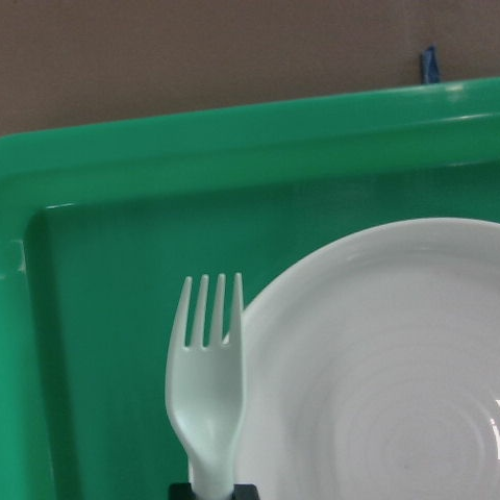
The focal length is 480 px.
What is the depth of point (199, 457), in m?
0.14
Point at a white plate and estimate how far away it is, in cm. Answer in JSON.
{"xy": [379, 341], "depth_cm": 19.2}
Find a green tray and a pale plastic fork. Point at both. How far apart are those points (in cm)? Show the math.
Green tray: at (71, 231), depth ≈ 20.3 cm
Pale plastic fork: at (205, 395), depth ≈ 14.6 cm
Offset in the image plane ≈ 7.4 cm
Depth offset = 20.3 - 14.6 = 5.7 cm
Distance = sqrt(offset in the image plane^2 + depth offset^2) = sqrt(7.4^2 + 5.7^2) = 9.3 cm
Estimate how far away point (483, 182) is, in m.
0.20
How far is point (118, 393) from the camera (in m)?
0.20
